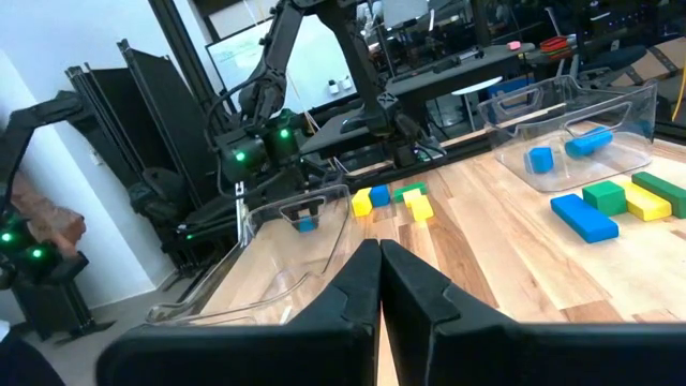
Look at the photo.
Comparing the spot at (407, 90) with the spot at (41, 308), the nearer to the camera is the spot at (407, 90).
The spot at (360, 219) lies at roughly 63.8 cm from the camera.
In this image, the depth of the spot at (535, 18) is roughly 319.8 cm.
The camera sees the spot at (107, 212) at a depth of 216.9 cm.
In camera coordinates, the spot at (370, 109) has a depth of 70.3 cm.
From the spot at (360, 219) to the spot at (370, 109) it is 22.6 cm.
